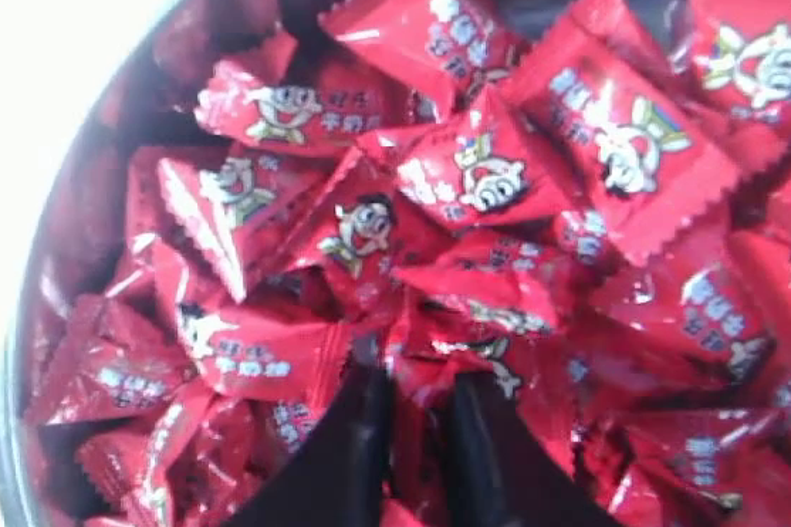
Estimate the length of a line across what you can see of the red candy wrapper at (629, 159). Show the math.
True span: about 3.9 cm
Edge pixels: (527, 57), (691, 221)
Span in the image = sqrt((691 - 527)^2 + (221 - 57)^2) = 232 px
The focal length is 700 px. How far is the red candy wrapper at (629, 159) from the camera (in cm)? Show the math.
Distance = focal length * true span / span in the image = 700 * 3.9 / 232 = 11.8 cm
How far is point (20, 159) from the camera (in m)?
0.13
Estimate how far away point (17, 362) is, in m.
0.14
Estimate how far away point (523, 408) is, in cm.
13.2
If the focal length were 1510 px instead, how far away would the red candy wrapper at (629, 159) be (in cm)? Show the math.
Distance = focal length * true span / span in the image = 1510 * 3.9 / 232 = 25.4 cm
